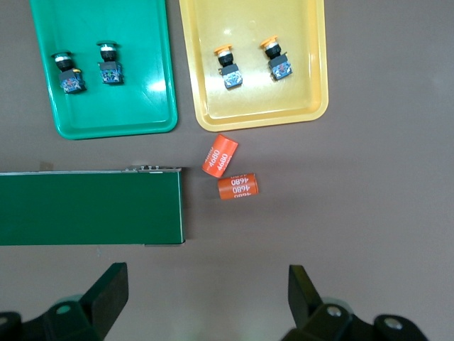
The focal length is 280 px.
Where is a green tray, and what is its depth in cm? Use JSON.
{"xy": [140, 106], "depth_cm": 57.2}
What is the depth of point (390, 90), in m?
0.56
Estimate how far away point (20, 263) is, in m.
0.65
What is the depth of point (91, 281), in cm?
65.3
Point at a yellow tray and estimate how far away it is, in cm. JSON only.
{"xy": [264, 101], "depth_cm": 56.8}
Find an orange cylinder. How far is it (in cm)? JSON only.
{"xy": [238, 186], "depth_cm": 56.6}
